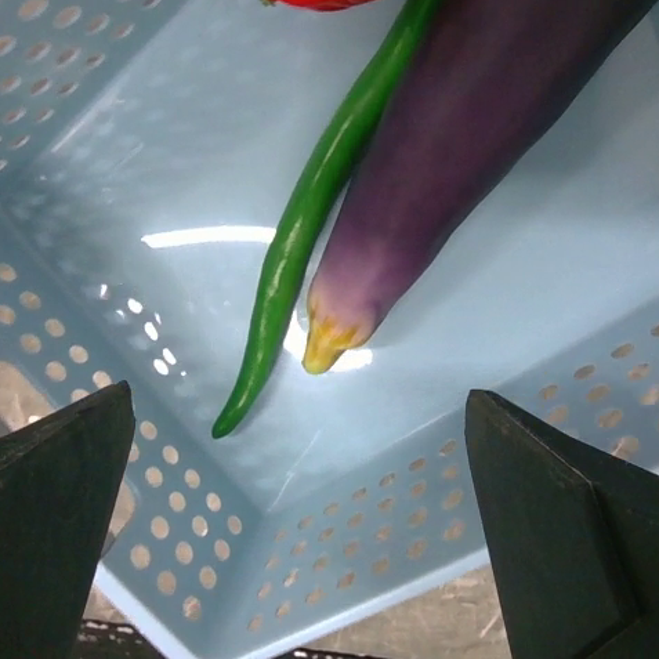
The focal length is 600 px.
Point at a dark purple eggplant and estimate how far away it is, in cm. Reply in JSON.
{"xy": [513, 50], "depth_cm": 16.8}
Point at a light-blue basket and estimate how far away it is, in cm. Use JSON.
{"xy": [33, 227], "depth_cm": 25.7}
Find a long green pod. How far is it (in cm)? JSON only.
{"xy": [350, 127], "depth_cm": 20.9}
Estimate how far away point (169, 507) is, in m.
0.248
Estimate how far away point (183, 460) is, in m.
0.267
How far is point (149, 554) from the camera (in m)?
0.229
